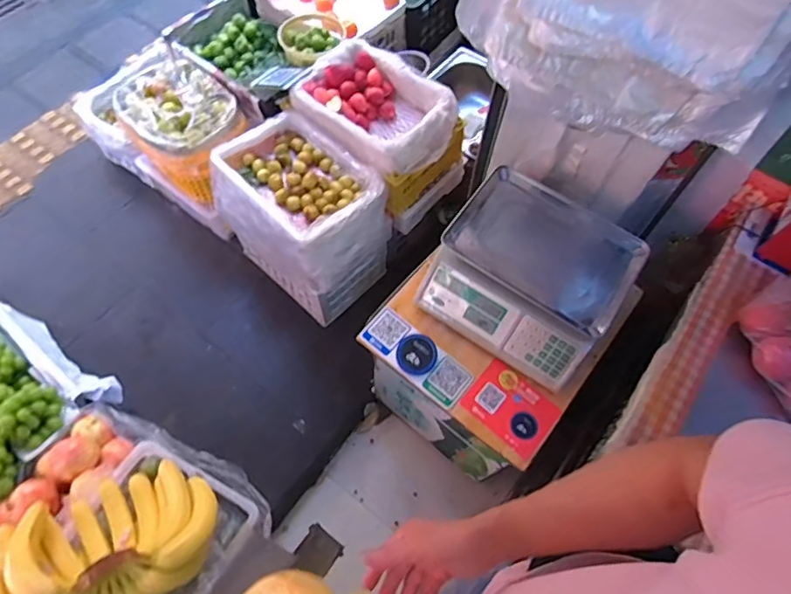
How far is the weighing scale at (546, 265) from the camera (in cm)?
97.2
